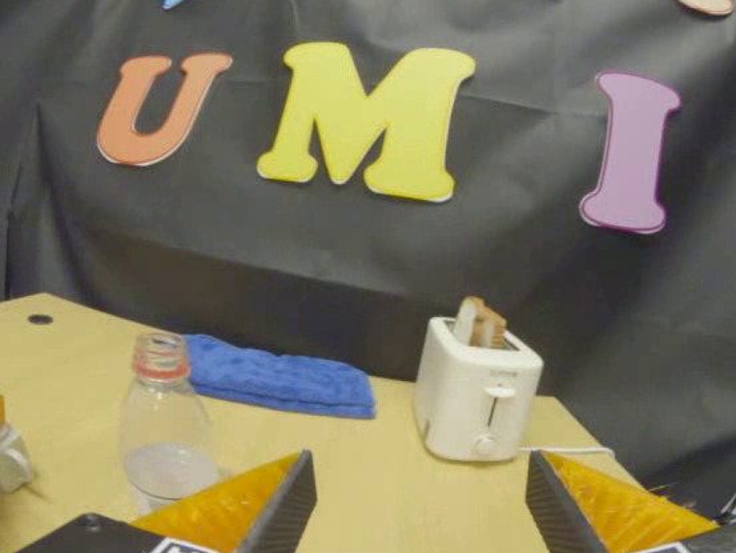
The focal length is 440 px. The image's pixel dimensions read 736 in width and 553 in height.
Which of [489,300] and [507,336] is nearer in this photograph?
[507,336]

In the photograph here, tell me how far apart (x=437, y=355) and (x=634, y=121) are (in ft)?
1.715

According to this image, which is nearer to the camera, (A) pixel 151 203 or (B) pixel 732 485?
(B) pixel 732 485

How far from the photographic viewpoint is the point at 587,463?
48.8 centimetres

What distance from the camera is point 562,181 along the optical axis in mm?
621

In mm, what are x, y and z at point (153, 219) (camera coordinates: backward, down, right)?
(-831, -135, -465)

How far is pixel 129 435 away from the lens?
8.08 inches

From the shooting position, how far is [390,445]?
0.539 meters

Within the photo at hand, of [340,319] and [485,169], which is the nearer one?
[485,169]

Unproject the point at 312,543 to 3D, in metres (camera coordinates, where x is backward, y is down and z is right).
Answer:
(-0.316, 0.273, -0.061)

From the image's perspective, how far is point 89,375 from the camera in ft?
1.811

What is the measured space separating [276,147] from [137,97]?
47.0cm

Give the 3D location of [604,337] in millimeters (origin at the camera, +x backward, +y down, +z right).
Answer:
(-657, 125, 410)

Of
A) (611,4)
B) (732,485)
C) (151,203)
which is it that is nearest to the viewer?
(732,485)

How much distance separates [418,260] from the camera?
2.342 feet

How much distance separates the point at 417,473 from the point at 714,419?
52.3 centimetres

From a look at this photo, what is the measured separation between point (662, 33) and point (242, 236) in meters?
0.921

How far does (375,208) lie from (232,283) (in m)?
0.319

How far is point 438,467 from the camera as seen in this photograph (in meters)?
0.492

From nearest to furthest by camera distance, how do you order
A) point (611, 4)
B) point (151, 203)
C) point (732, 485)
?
1. point (732, 485)
2. point (611, 4)
3. point (151, 203)

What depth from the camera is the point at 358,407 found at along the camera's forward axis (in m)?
0.625

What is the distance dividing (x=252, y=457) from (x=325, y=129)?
617 mm

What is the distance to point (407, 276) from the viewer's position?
2.372 feet
